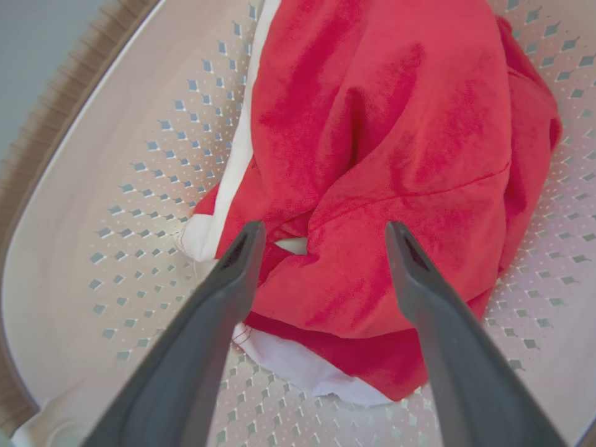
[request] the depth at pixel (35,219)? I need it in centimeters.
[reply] About 12.6 centimeters
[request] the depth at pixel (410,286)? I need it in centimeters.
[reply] About 8.4 centimeters
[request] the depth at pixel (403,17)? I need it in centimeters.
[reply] About 12.6 centimeters
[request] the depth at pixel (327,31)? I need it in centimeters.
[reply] About 14.5 centimeters
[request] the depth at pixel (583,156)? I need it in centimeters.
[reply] About 14.7 centimeters
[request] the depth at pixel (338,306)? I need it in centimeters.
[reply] About 18.3 centimeters
